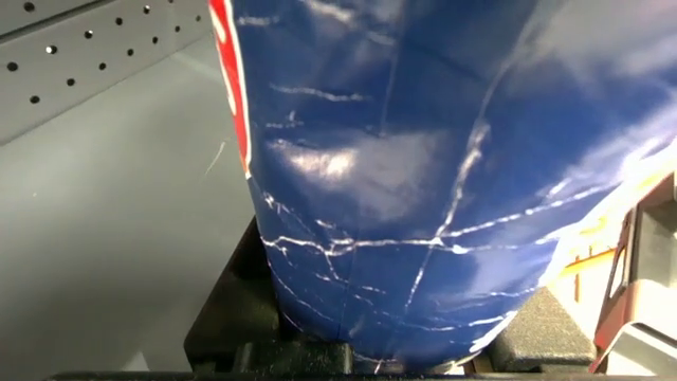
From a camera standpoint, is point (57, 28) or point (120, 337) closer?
point (120, 337)

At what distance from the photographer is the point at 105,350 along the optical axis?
0.15 m

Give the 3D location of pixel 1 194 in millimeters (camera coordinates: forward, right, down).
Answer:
(185, -183, -1)

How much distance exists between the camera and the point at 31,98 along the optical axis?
221 millimetres

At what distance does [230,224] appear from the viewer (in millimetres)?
198

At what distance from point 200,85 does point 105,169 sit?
0.315ft

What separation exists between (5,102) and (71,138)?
39 millimetres

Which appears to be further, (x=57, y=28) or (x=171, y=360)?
(x=57, y=28)

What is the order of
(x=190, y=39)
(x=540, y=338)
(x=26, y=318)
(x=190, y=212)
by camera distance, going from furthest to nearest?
1. (x=190, y=39)
2. (x=190, y=212)
3. (x=26, y=318)
4. (x=540, y=338)

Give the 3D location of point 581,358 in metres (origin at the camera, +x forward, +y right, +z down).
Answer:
(0.066, 0.047, 0.032)

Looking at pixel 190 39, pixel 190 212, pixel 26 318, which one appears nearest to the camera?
pixel 26 318

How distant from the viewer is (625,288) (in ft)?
1.15

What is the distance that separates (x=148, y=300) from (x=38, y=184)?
0.325 feet

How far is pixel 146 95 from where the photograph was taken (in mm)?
252

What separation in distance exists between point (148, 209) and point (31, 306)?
0.218 ft

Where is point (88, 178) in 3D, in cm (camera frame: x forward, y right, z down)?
(20.0, -14.6, -1.0)

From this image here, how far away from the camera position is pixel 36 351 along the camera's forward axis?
0.480 feet

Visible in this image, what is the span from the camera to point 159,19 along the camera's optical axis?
274mm

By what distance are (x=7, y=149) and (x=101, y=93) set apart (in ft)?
0.23

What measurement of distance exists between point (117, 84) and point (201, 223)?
5.82 inches

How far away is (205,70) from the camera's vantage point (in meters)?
0.27

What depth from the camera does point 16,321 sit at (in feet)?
0.49

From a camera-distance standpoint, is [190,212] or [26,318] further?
[190,212]
